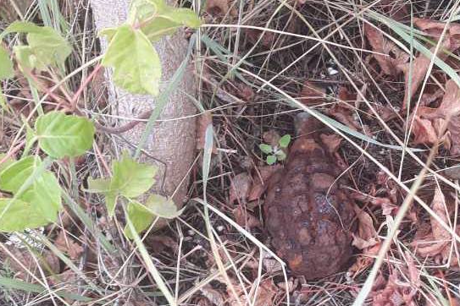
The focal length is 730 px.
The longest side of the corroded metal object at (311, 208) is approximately 4 inches.
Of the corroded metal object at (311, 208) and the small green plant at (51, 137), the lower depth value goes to the small green plant.
